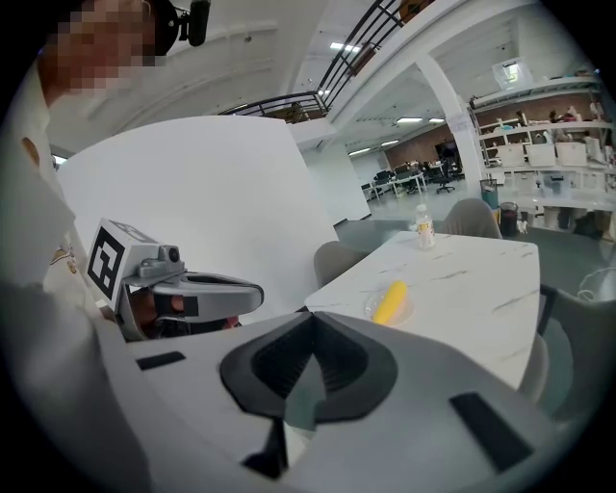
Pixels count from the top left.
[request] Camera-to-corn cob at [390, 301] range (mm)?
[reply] 371
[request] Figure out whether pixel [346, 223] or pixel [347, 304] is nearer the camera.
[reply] pixel [347, 304]
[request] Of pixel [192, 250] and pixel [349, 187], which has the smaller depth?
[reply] pixel [192, 250]
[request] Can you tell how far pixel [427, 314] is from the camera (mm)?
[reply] 300
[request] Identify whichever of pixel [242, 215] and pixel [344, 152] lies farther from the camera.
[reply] pixel [344, 152]
